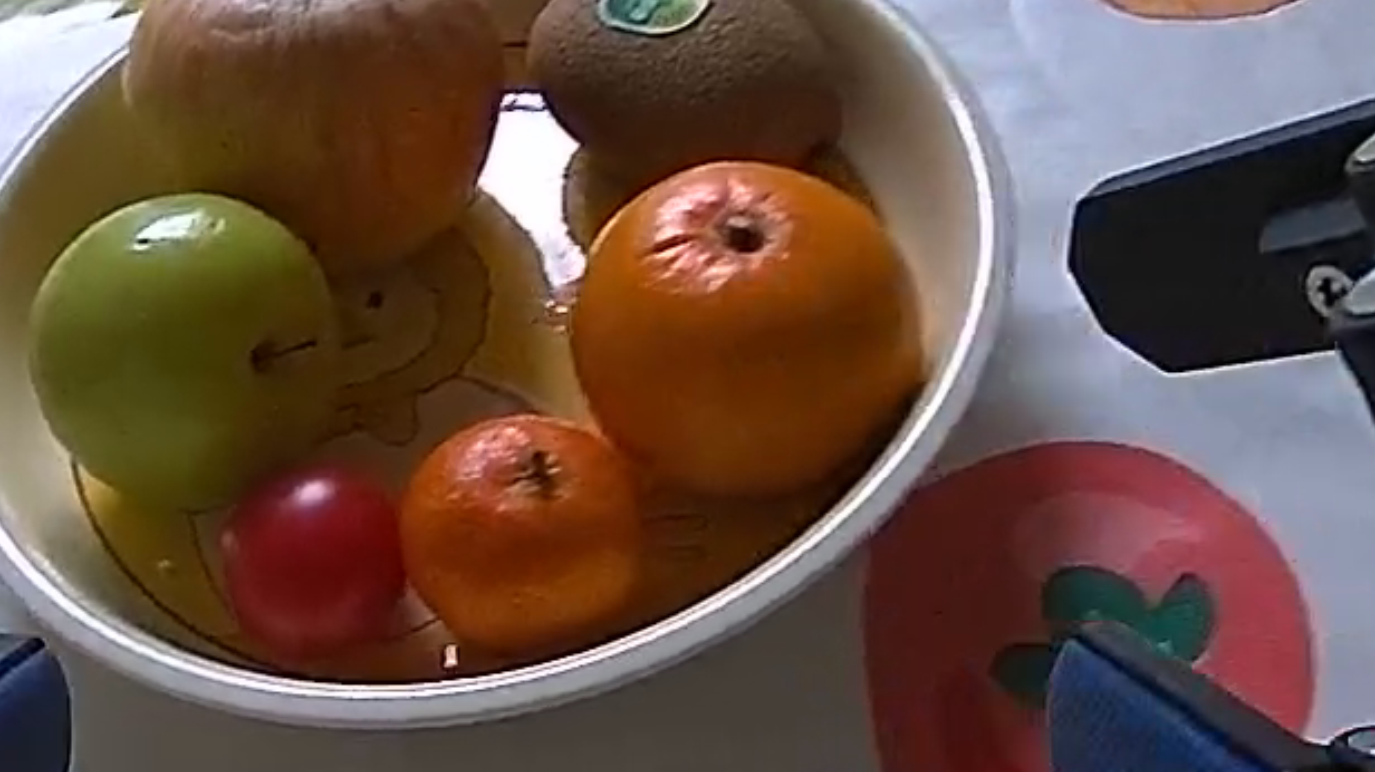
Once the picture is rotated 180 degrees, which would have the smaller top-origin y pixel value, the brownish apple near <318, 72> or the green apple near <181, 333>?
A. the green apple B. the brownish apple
A. the green apple
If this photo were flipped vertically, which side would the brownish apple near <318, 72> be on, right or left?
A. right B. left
B. left
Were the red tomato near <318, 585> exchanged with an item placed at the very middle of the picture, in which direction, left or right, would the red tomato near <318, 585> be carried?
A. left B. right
B. right
